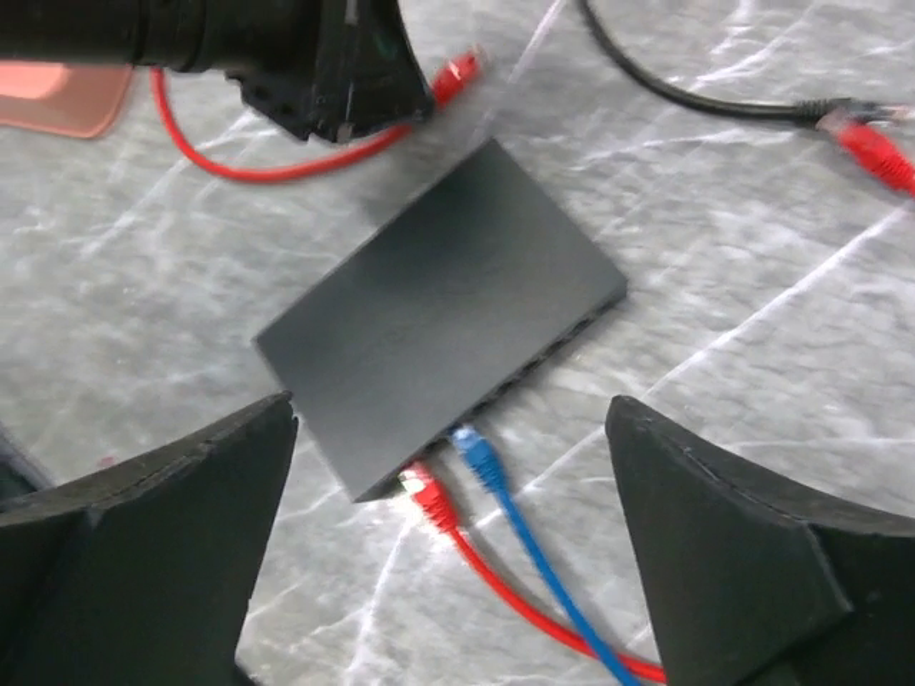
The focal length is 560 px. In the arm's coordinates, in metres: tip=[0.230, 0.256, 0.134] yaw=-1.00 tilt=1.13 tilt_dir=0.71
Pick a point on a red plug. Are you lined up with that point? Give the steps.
Red plug: pixel (862, 142)
Going straight down, the gripper lands at: (533, 439)
Offset right in the image ≈ 0.147 m
Offset up in the image ≈ 0.120 m
Image right, in the arm's axes = (cos(yaw), sin(yaw)) = (cos(-1.00), sin(-1.00)) = (0.540, -0.841)
Image up, in the arm's axes = (-sin(yaw), cos(yaw)) = (0.841, 0.540)
Move = offset right · image right + offset up · image up = 0.147 · (0.540, -0.841) + 0.120 · (0.841, 0.540) = (0.180, -0.059) m
Goal = tip + move = (0.230, 0.256) + (0.180, -0.059) = (0.410, 0.197) m
Length of the move = √(0.180² + (-0.059)²) = 0.189 m
Lined up (within 0.02 m)? 0.189 ≥ 0.02, so no
